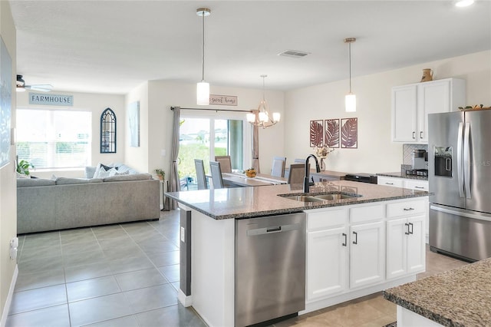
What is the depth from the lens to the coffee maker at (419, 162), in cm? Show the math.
Opposite edges: (420, 149), (419, 175)
Physical size across the view ~ 38.5 cm
Apparent size = sqrt((420 - 419)**2 + (175 - 149)**2) = 26 px
Focal length ~ 350 px
Distance = focal length * physical size / apparent size = 350 * 38.5 / 26 = 518.3 cm
